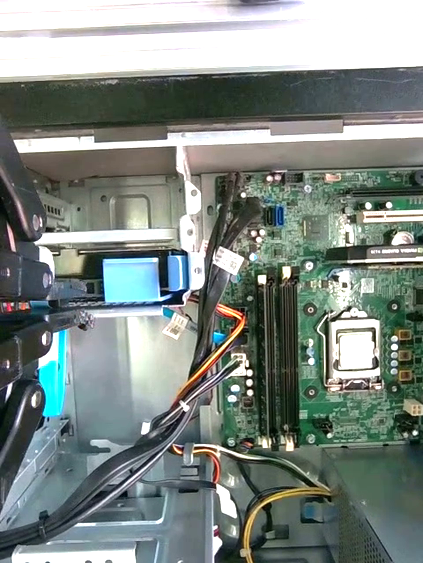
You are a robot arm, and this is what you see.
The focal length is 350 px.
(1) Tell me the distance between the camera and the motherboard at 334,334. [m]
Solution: 0.305 m
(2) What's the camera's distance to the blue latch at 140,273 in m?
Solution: 0.165 m
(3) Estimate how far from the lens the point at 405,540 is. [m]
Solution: 0.218 m
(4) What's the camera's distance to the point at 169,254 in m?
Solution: 0.167 m
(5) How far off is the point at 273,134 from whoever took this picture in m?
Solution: 0.150 m
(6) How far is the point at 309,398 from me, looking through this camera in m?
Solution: 0.313 m
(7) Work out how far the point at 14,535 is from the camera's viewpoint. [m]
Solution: 0.196 m
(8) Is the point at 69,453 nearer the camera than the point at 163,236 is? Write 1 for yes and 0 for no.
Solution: 0
